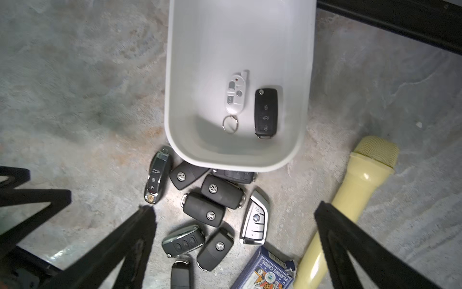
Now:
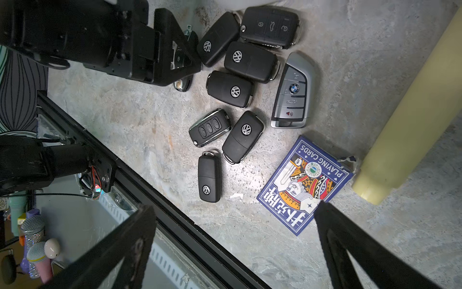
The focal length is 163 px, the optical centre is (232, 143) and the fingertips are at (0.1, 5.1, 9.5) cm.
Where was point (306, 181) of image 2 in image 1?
[265, 286]
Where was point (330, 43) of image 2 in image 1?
[278, 186]
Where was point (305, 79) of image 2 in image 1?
[263, 212]
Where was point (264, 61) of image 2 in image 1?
[234, 195]
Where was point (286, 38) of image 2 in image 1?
[249, 178]
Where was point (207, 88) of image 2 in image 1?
[182, 207]
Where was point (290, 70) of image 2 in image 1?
[253, 204]
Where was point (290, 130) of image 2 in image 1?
[253, 244]
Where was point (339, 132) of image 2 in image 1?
[284, 244]
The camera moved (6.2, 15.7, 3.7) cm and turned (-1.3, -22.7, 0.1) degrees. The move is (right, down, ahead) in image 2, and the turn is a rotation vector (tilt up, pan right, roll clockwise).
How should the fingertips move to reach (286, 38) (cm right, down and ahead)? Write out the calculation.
Same point in image 1: (249, 178)
Lens distortion: small
With the camera's turn undone = (249, 178) rotated by (1.3, 22.7, -0.1) degrees = (321, 178)
Parallax in y = 178 - 38 = 140 px
Pixels from centre = 178 - 143 = 35 px
Depth = (focal length · move down - pixels from centre · move ahead) / parallax = (163 · 15.7 - 35 · 3.7) / 140 = (2559.1 - 129.5) / 140 = 2429.6 / 140 = 17.4 cm
Right of the camera ≈ 5.8 cm
Down from the camera ≈ -10.5 cm
Offset = (right, down, depth) - fingertips = (5.8, -10.5, 17.4) - (0.1, 5.1, 9.5) = (5.7, -15.6, 7.9) cm
Is that point where the fingertips would close? no
